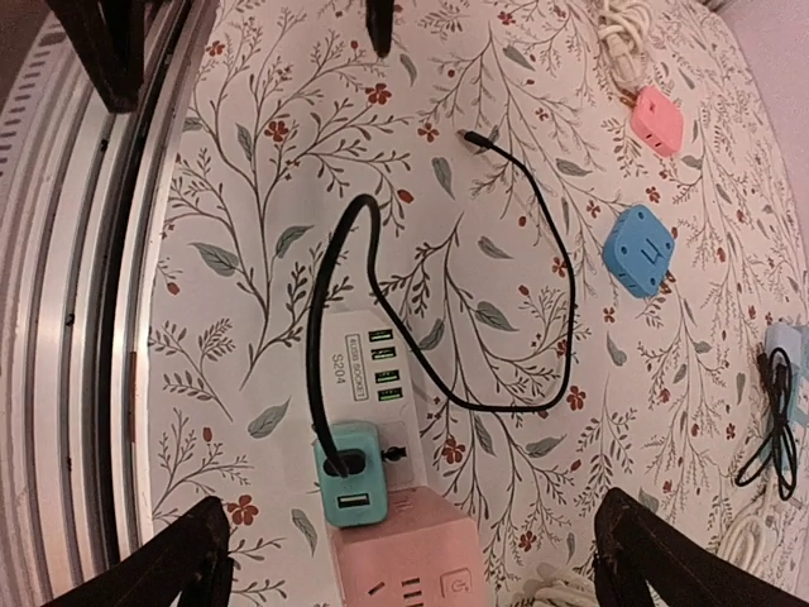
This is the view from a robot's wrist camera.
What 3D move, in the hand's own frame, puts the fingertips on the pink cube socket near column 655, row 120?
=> 9.1 in to the right, 4.0 in up, 12.1 in forward.
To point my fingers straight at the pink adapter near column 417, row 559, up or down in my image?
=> Down.
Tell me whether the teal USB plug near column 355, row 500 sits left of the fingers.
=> Yes.
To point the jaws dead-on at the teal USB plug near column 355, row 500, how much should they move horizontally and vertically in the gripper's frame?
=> 0.8 in to the left, 2.0 in down.
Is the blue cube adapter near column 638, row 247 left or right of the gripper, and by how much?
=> 7.0 in to the right.
